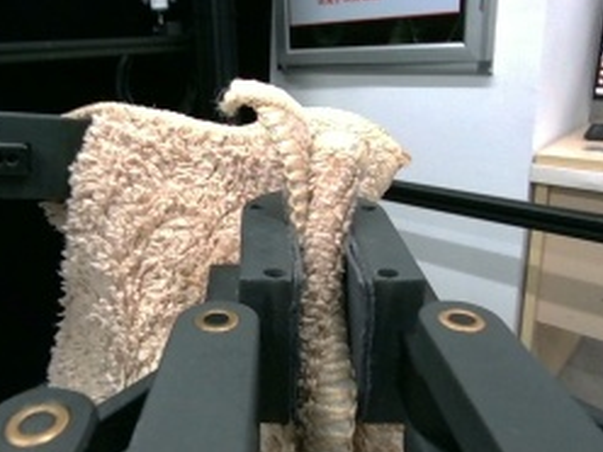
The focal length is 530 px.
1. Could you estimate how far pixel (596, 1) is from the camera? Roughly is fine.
1.3 m
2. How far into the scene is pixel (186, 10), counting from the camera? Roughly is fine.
1.3 m
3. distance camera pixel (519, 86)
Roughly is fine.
1.2 m
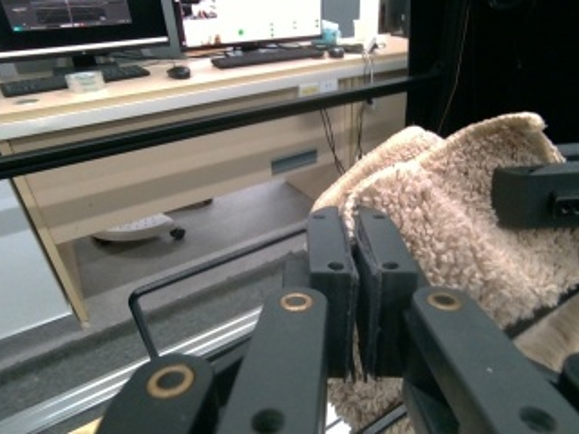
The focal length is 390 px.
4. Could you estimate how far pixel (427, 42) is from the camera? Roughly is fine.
1.3 m
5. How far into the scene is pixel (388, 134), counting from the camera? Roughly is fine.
1.7 m
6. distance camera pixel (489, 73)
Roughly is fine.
1.3 m
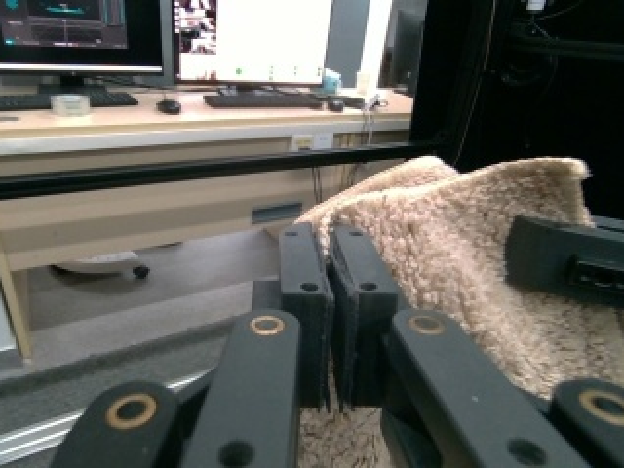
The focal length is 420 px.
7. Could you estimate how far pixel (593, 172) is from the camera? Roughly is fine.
1.3 m
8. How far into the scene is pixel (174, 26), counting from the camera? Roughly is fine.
1.4 m
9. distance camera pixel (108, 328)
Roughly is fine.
1.4 m
